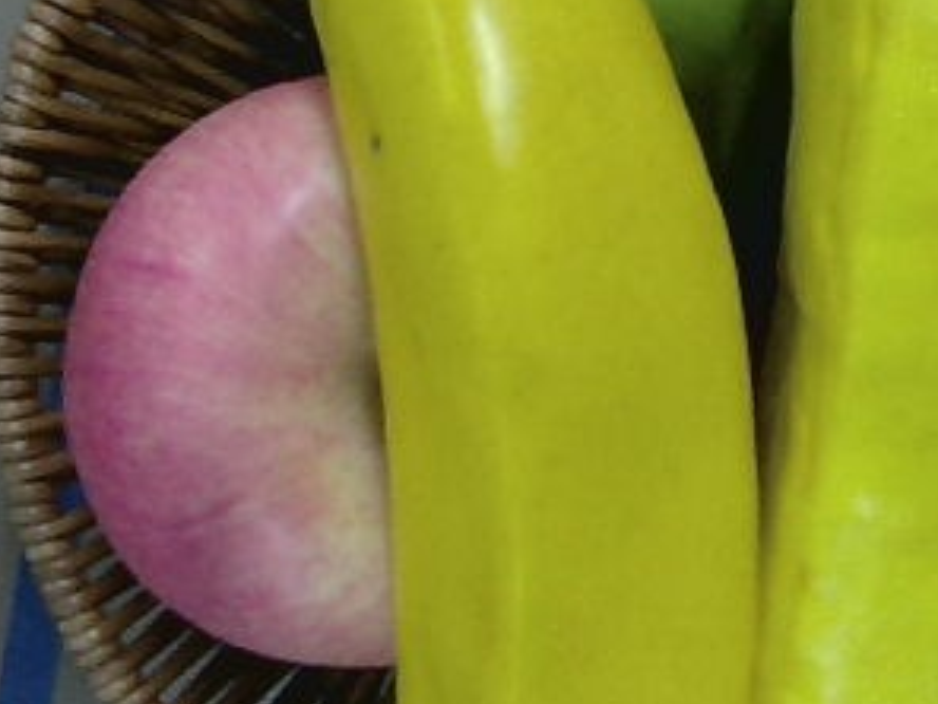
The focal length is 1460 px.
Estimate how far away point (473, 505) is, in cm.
15.6
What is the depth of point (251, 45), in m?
0.256
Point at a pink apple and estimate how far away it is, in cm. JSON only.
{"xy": [223, 401], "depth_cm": 18.1}
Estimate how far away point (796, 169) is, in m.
0.167
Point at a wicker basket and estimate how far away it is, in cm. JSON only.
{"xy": [166, 11], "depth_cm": 24.1}
